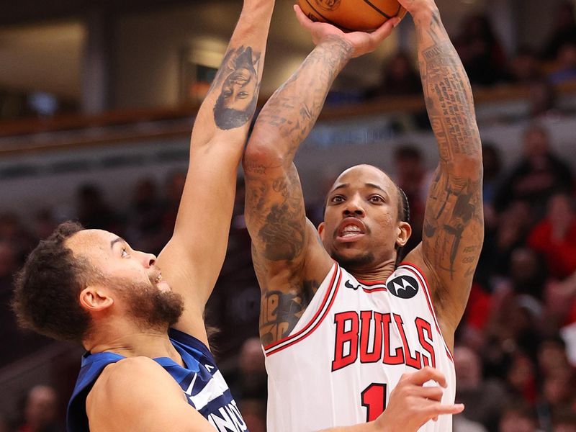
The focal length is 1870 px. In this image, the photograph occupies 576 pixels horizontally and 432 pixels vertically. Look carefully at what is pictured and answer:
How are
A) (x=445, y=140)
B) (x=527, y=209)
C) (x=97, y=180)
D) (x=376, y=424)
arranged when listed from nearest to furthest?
(x=376, y=424) < (x=445, y=140) < (x=527, y=209) < (x=97, y=180)

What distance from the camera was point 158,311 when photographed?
5449 mm

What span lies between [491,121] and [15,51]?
39.9ft

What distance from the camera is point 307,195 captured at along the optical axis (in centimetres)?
1814

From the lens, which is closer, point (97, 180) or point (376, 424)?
point (376, 424)

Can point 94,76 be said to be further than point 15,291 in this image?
Yes

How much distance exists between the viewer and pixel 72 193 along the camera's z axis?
2130 cm

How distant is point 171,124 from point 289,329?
15.4m

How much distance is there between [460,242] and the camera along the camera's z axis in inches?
262

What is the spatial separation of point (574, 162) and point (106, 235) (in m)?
11.5

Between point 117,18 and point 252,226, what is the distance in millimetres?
20333

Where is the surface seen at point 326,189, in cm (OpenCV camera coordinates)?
(34, -23, 1669)

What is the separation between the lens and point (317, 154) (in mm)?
18781

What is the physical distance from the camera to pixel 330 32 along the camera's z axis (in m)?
6.78

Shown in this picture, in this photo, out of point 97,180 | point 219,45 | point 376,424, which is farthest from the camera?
point 219,45

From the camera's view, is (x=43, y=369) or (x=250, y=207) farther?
(x=43, y=369)

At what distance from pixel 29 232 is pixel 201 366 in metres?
14.9

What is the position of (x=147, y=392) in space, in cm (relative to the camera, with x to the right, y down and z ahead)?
(-36, 45, 479)

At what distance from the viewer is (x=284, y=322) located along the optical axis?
246 inches

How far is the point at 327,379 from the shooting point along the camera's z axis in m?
5.97

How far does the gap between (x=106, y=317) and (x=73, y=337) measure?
0.17 metres

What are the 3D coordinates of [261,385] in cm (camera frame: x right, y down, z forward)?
(-19, 121, 1337)

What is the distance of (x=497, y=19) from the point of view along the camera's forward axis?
22.0m
